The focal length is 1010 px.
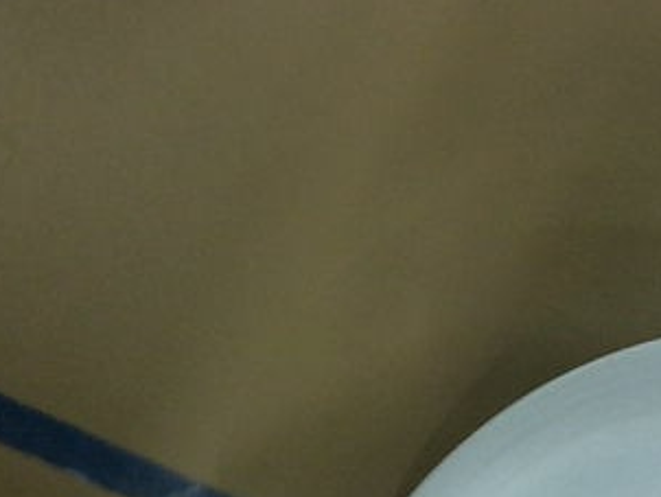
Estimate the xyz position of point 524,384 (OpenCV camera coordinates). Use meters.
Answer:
(0.048, 0.033, 0.245)

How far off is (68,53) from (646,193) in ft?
0.44

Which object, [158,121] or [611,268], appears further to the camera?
[611,268]

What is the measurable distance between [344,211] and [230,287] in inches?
1.21

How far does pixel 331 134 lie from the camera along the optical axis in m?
0.23

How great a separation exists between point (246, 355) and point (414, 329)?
0.130 feet

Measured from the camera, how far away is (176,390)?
23.2 centimetres

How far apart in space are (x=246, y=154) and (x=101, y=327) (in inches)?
1.93

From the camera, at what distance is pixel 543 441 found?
0.24 meters

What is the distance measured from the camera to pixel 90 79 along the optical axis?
0.718 ft

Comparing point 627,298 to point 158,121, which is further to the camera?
point 627,298

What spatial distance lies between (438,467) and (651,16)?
11.6 centimetres

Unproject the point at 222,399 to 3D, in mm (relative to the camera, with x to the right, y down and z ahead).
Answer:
(-25, 34, 234)

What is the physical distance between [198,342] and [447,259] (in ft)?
0.20

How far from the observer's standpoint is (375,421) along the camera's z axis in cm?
24.0

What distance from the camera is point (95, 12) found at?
0.22 m

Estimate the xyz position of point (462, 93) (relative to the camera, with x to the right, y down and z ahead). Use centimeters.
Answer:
(3.0, -3.5, 23.1)

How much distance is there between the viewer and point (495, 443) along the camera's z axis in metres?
0.23

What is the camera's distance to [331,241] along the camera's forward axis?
232 mm

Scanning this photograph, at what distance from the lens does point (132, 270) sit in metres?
0.23
